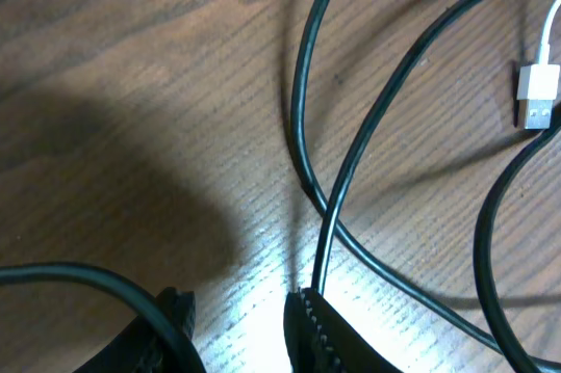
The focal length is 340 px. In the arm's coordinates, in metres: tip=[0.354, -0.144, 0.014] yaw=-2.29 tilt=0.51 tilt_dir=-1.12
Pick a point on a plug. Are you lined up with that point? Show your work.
Plug: pixel (540, 74)
Spot straight below the gripper: (223, 283)
Gap right in the image ≈ 0.135 m
Gap up in the image ≈ 0.084 m
Image right, in the arm's axes = (cos(yaw), sin(yaw)) = (cos(-2.29), sin(-2.29)) = (-0.659, -0.752)
Image up, in the arm's axes = (-sin(yaw), cos(yaw)) = (0.752, -0.659)
Move = gap right · image right + gap up · image up = 0.135 · (-0.659, -0.752) + 0.084 · (0.752, -0.659) = (-0.026, -0.157) m
Goal = tip + move = (0.354, -0.144) + (-0.026, -0.157) = (0.328, -0.301) m
Length of the move = √((-0.026)² + (-0.157)²) = 0.159 m
Lined up (within 0.02 m)? 0.159 ≥ 0.02, so no
